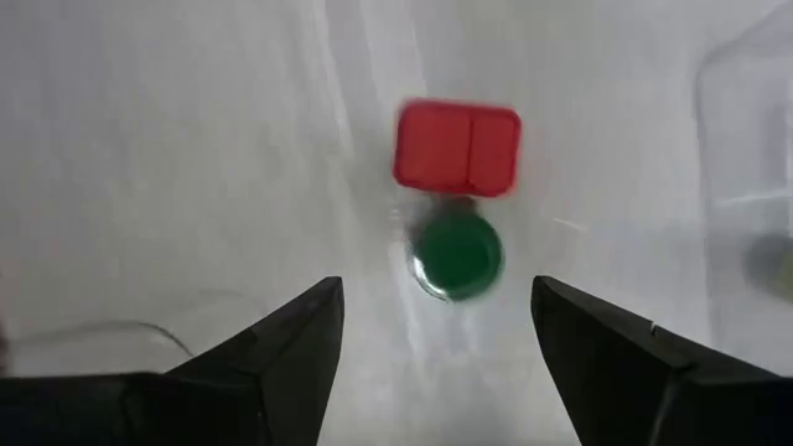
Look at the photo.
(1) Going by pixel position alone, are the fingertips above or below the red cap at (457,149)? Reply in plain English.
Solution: The fingertips appear below the red cap at (457,149) in the image.
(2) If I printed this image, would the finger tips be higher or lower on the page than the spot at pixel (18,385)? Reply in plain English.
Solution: The finger tips are higher in the image.
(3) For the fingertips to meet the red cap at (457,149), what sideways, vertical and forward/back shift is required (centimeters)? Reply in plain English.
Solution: 1.9 cm right, 1.8 cm up and 11.6 cm forward.
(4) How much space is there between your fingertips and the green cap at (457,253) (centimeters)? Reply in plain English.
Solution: Something like 8.4 cm.
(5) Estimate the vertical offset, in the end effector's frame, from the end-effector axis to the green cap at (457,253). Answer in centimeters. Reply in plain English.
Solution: The gripper should go 2.5 cm down.
